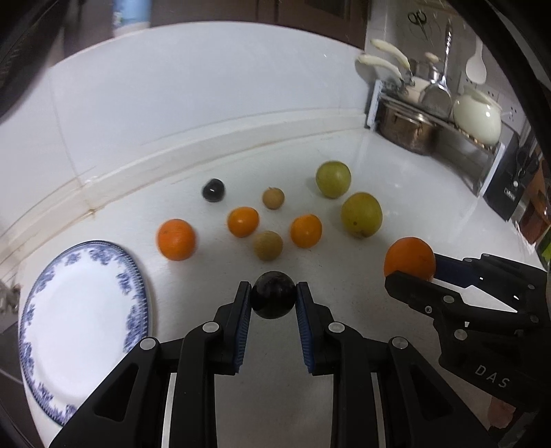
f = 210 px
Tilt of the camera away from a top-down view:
46°
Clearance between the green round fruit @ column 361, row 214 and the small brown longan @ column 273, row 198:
2.6 inches
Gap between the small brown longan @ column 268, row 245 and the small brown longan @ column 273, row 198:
2.2 inches
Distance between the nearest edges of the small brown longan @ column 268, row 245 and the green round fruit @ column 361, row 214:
2.8 inches
